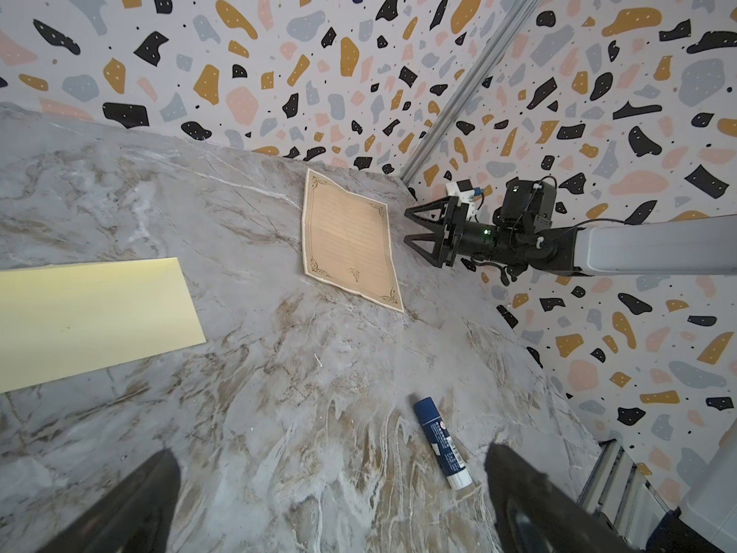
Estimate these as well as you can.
Prompt: Which way should the end effector shift to line up with the blue glue stick at (451, 461), left or right?
a: right b: left
Response: a

Prompt: In the direction the gripper is pointing, how far off is the blue glue stick at (451, 461)?
a: 88 mm b: 179 mm
Response: b

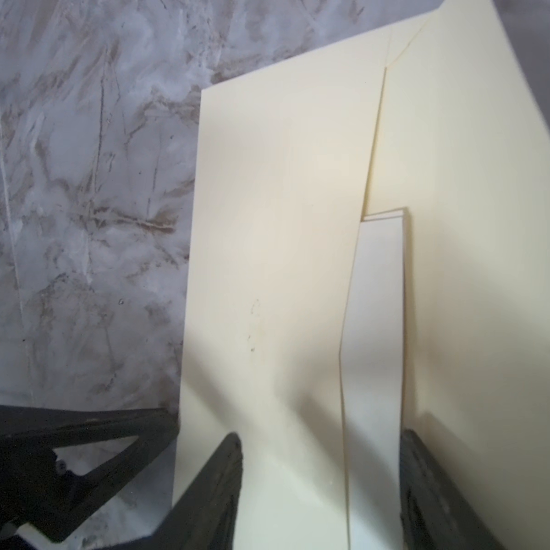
Prompt: Which way should the end effector shift to line up with the envelope at (398, 119), left or right?
a: right b: left
Response: a

Prompt: In the direction the gripper is pointing, how far off is the envelope at (398, 119)?
a: 30 mm b: 55 mm
Response: b

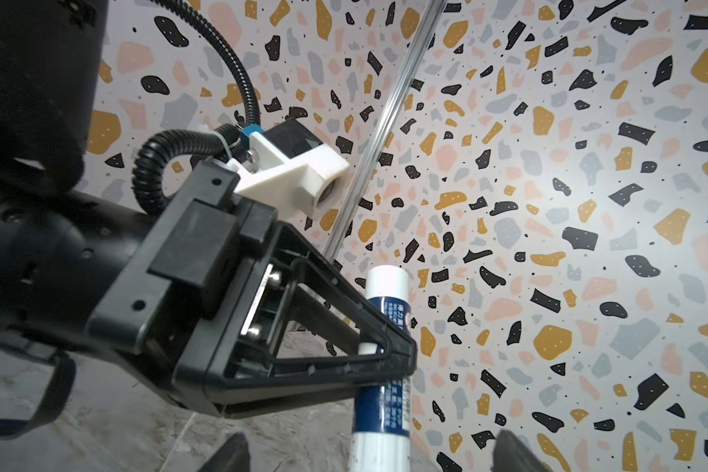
Prompt: In the direction the gripper is pointing, how far off is the blue-and-white glue stick at (381, 425) (millimeters)? Roughly is fine.
Response: 24 mm.

